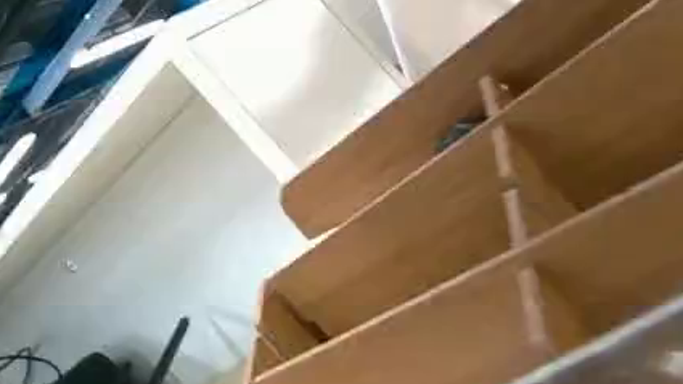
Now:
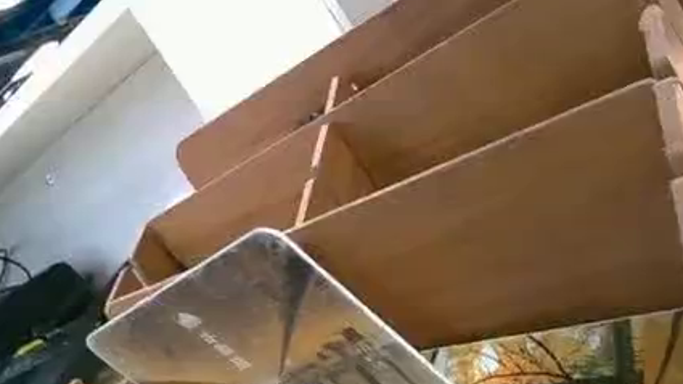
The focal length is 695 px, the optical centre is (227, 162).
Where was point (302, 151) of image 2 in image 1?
[474, 163]
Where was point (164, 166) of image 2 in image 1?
[204, 233]
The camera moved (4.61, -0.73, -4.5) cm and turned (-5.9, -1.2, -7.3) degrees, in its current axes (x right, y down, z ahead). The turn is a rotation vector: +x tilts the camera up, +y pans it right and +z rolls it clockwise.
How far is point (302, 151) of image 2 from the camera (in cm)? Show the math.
In image 1: (474, 163)
Lens distortion: small
Without the rotation = (474, 163) rotated by (5.9, 1.2, 7.3) degrees = (494, 124)
Disparity in x = 494 - 302 = 192 px
Pixels from centre = 494 - 227 = 267 px
Depth = (focal length · move right - pixels from centre · move ahead) / disparity = (695 · 4.61 - 267 · (-4.5)) / 192 = (3203.95 - (-1201.5)) / 192 = 4405.45 / 192 = 22.9 cm
